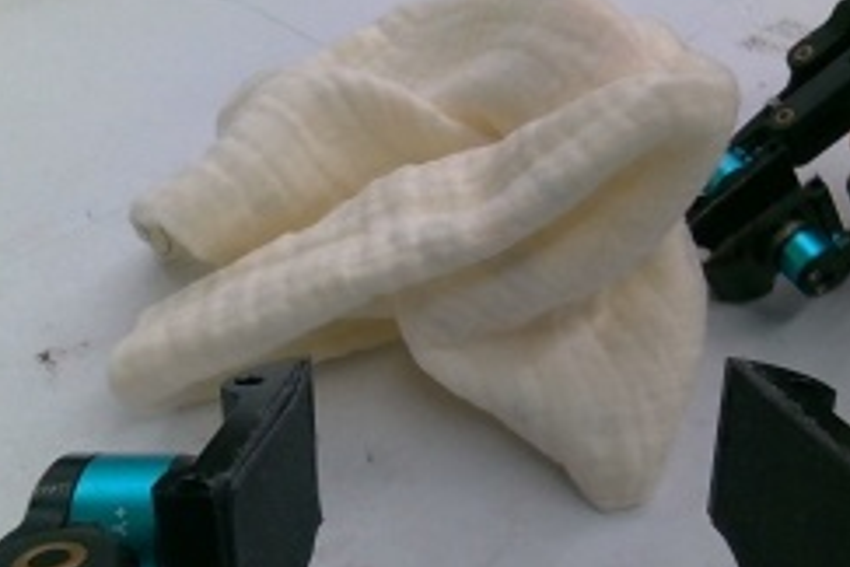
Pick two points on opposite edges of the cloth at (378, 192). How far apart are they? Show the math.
Actual span ≈ 12.7 cm
Edges: (206, 154), (698, 263)
Span in the image = √((698 - 206)² + (263 - 154)²) = 504 px
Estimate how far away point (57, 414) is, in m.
0.188
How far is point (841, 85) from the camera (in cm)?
22.3
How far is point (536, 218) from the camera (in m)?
0.157
